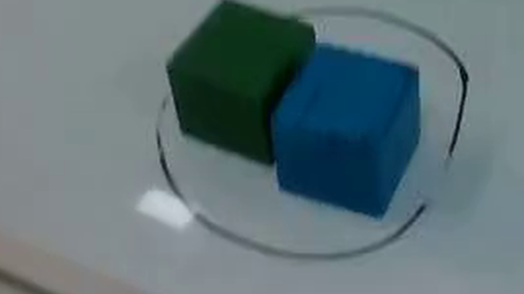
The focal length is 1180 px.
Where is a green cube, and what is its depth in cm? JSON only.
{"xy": [230, 73], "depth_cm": 50.7}
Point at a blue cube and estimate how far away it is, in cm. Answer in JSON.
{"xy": [347, 115], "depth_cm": 48.0}
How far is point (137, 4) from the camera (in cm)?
62.2
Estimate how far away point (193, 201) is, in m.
0.519
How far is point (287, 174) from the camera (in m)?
0.506
